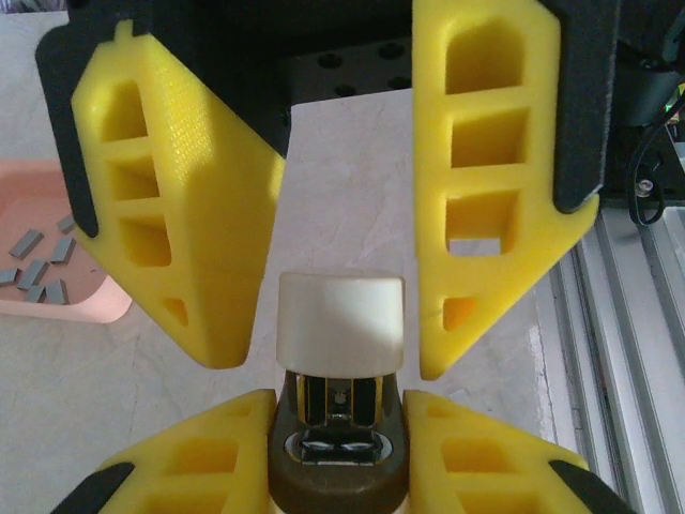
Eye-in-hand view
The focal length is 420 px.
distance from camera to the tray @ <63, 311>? 287 millimetres, roughly.
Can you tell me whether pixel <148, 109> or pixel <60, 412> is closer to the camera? Pixel <148, 109> is the nearer one.
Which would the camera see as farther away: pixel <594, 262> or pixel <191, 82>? I'd go with pixel <594, 262>.
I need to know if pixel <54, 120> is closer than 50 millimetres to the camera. No
